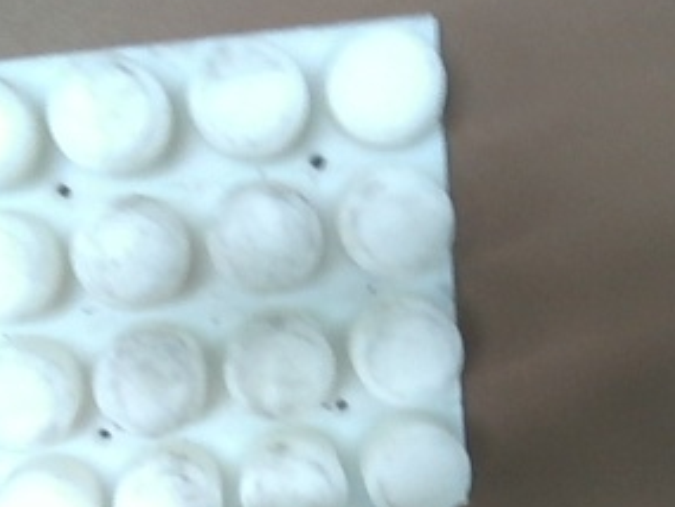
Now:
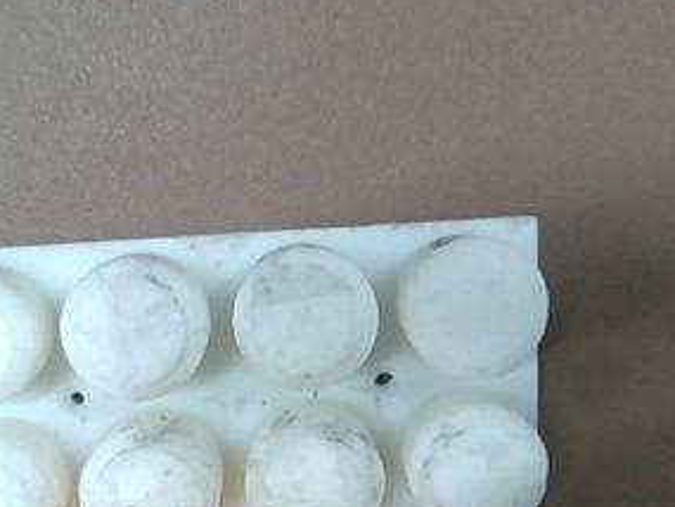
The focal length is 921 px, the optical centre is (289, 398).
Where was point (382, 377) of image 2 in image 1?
[316, 160]
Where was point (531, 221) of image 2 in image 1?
[429, 19]
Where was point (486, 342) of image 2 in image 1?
[396, 111]
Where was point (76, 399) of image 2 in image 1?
[64, 191]
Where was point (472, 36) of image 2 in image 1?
out of view
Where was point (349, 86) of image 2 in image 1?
out of view
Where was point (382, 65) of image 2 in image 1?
out of view
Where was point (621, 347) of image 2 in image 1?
[512, 126]
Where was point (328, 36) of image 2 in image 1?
out of view
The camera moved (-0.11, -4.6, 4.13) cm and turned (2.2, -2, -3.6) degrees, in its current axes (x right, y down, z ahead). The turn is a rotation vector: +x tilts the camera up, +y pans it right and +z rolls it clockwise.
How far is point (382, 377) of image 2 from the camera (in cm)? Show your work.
Match in image 1: (316, 160)
Lens distortion: small
With the camera's turn undone = (316, 160) rotated by (-2.2, 2, 3.6) degrees = (362, 200)
Shift in y = 200 - 377 = -177 px
Pixels from centre = 200 - 398 = -198 px
Depth = (focal length * move down - pixels from centre * move ahead) / shift = (921 * (-4.6) - (-198) * 4.13) / (-177) = (-4236.6 - (-817.74)) / (-177) = -3418.86 / (-177) = 19.3 cm
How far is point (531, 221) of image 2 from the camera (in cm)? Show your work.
Match in image 1: (429, 19)
Lens distortion: small
With the camera's turn undone = (429, 19) rotated by (-2.2, 2, 3.6) degrees = (482, 68)
Shift in y = 68 - 221 = -153 px
Pixels from centre = 68 - 398 = -330 px
Depth = (focal length * move down - pixels from centre * move ahead) / shift = (921 * (-4.6) - (-330) * 4.13) / (-153) = (-4236.6 - (-1362.9)) / (-153) = -2873.7 / (-153) = 18.8 cm
